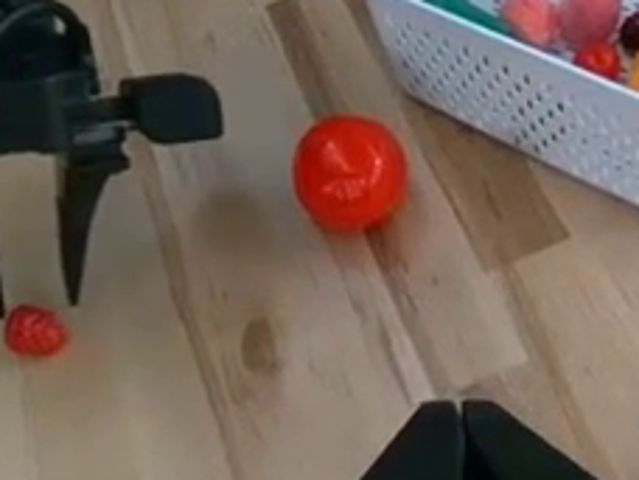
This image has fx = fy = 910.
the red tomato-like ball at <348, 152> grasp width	0.051 meters
